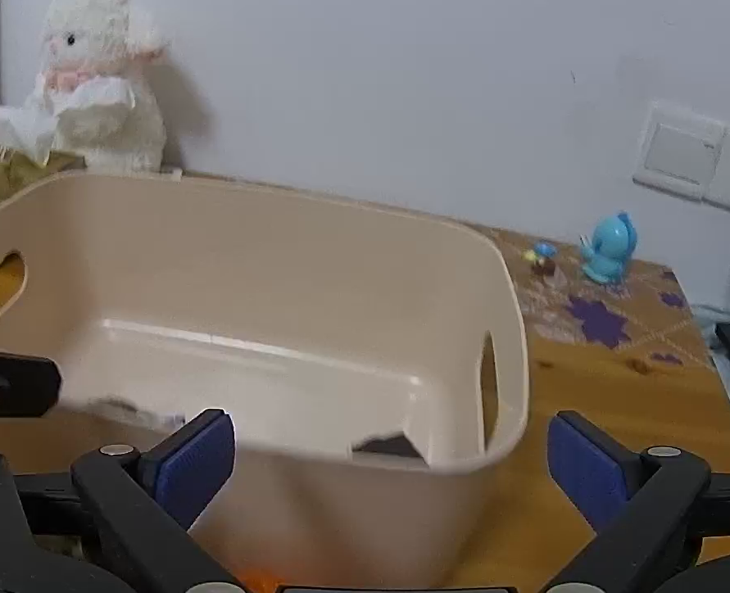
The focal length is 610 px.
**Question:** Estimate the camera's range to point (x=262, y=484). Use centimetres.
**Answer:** About 20.8 centimetres.

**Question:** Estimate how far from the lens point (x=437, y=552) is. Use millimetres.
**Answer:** The camera is 237 millimetres from point (x=437, y=552).

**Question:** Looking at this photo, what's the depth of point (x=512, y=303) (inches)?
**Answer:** About 11.8 inches from the camera.

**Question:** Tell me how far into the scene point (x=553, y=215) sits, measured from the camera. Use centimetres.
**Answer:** Close to 63.5 centimetres.

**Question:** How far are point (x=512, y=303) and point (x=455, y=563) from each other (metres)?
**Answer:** They're about 0.139 metres apart.

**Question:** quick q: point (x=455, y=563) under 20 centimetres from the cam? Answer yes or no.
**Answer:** No

